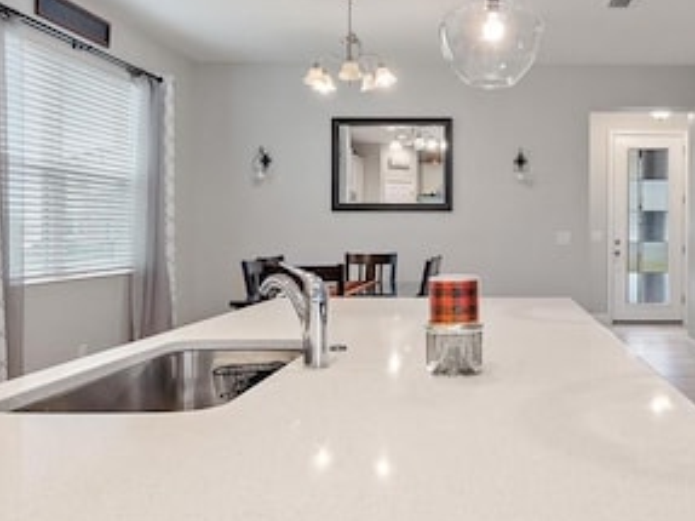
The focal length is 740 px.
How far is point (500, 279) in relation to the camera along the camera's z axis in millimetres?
6379

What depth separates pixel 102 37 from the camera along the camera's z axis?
5233 mm

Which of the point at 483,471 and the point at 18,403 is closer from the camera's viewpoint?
the point at 483,471

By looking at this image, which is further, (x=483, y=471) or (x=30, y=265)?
(x=30, y=265)

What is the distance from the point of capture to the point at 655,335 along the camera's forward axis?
288 inches

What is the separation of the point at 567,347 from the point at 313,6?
376 cm

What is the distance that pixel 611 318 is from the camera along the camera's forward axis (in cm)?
784

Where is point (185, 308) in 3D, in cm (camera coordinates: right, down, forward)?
(-132, 40, 673)

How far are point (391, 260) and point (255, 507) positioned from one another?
5063 millimetres

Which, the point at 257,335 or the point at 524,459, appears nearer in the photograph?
the point at 524,459

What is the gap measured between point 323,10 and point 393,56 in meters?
1.30

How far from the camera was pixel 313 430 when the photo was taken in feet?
3.51

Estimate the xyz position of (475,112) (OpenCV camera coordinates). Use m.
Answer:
(1.14, -1.30, 6.33)

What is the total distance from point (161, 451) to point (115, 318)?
15.8 feet

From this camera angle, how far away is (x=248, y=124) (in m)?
6.72

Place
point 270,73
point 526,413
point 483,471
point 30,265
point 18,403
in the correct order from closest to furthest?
point 483,471
point 526,413
point 18,403
point 30,265
point 270,73

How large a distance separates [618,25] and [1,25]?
3753mm

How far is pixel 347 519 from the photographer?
73 centimetres

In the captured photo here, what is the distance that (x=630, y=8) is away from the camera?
14.8ft

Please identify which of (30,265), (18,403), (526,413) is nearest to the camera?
(526,413)

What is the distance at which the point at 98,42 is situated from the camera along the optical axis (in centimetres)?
518

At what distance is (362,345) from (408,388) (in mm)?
492

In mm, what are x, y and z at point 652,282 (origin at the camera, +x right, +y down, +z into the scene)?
(3609, 265, 8231)
